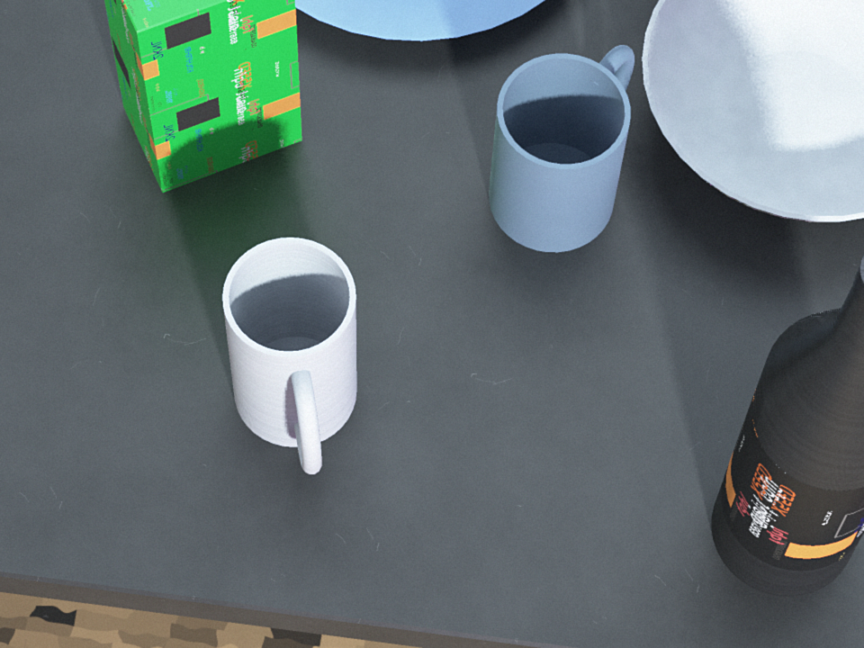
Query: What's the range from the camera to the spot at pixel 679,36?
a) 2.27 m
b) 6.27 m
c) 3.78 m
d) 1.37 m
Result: d) 1.37 m
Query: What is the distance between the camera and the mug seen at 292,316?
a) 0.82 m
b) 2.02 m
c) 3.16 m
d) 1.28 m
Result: d) 1.28 m
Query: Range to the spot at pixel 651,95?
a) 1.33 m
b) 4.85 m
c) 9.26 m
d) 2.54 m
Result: a) 1.33 m
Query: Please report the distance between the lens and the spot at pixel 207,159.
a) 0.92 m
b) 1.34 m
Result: b) 1.34 m
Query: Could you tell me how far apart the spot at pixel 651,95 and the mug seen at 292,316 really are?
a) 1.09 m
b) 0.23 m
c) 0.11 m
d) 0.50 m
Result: b) 0.23 m
